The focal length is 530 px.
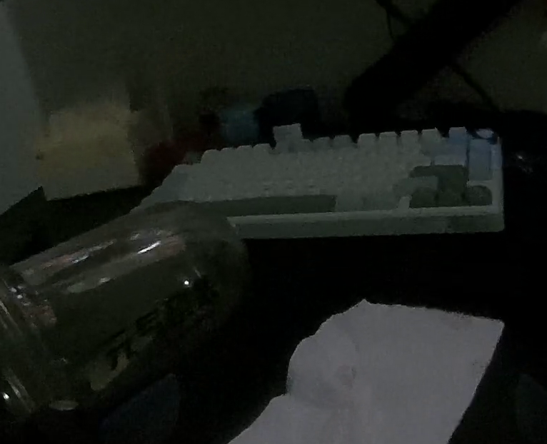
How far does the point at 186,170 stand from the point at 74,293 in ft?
0.982

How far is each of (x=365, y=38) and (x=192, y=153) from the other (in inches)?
9.74

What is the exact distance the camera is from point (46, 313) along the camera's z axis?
210mm

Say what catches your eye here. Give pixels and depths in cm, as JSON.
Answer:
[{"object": "white tissue", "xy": [378, 410], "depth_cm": 21.2}, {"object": "white keyboard", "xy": [350, 181], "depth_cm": 40.5}]

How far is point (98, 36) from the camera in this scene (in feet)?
2.363

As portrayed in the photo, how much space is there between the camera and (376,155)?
16.97 inches

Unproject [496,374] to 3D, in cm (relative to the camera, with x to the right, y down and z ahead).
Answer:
(9.9, 6.9, 21.7)

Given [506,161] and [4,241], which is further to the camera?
[4,241]

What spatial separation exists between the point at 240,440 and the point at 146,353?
61mm

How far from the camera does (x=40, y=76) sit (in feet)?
2.578

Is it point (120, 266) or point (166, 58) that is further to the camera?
point (166, 58)

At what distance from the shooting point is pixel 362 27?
1.946ft

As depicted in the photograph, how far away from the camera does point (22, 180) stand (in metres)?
0.879

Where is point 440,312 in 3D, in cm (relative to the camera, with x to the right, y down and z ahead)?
(8.7, 4.7, 26.6)

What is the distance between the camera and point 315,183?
0.417 m

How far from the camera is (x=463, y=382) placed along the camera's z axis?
217 mm

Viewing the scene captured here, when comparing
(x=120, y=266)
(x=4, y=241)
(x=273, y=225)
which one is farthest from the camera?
(x=4, y=241)
